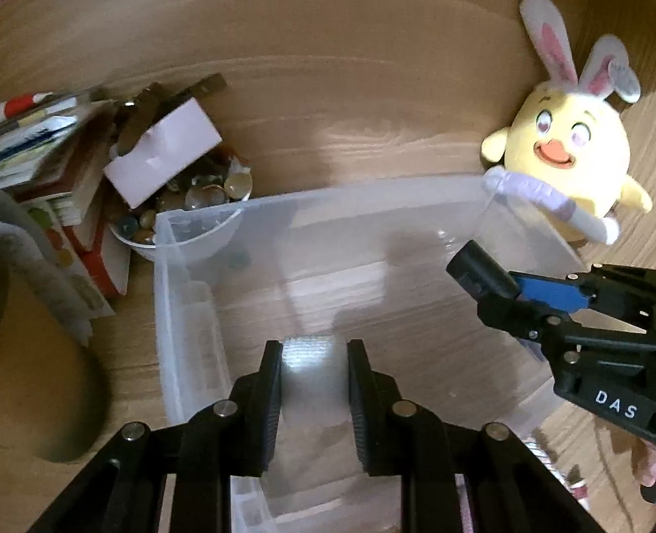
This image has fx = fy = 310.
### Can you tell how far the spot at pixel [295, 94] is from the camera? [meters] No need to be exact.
It's 0.23 meters away.

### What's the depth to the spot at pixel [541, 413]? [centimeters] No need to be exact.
Roughly 17 centimeters from the viewpoint.

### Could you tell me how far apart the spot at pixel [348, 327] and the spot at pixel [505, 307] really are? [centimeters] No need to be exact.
It's about 10 centimeters.

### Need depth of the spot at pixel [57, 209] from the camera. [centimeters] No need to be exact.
12 centimeters or so.

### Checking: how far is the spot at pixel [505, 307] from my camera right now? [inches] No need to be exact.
Estimated at 6 inches.

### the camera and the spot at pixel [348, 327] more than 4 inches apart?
Yes.

